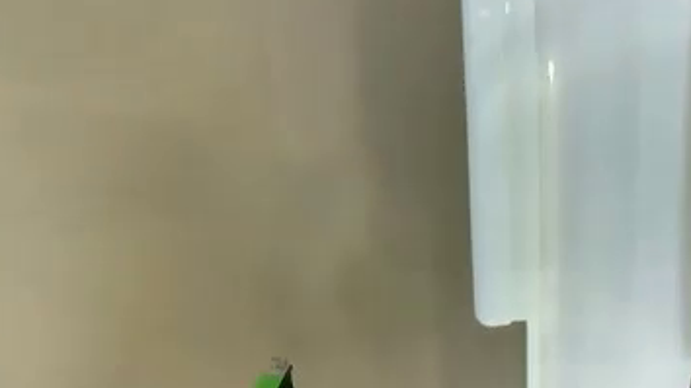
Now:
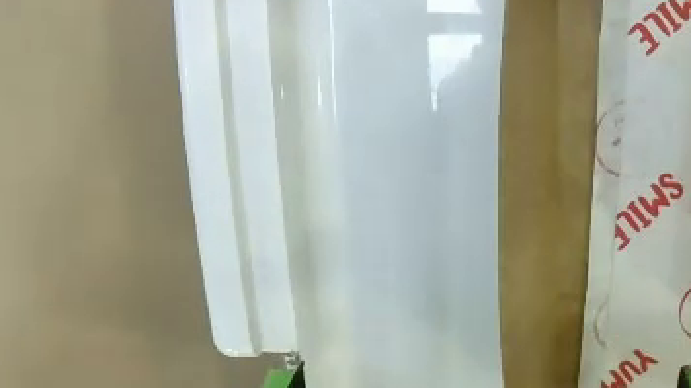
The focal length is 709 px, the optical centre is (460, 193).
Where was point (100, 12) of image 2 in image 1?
[350, 57]
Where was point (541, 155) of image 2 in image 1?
out of view
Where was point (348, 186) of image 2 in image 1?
[570, 192]
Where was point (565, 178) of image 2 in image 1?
out of view
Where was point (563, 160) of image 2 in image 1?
out of view
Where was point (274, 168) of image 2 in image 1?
[535, 183]
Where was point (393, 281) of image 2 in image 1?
[598, 261]
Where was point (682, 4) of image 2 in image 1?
out of view
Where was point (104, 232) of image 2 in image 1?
[344, 238]
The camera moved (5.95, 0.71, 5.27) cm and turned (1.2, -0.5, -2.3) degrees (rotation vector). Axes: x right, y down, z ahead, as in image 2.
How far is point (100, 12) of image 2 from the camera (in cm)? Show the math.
In image 1: (350, 57)
Lens distortion: too large to triangulate
Depth ≈ 15.6 cm
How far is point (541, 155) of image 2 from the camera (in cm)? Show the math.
In image 1: out of view, so can't triangulate
Depth ≈ 14.3 cm
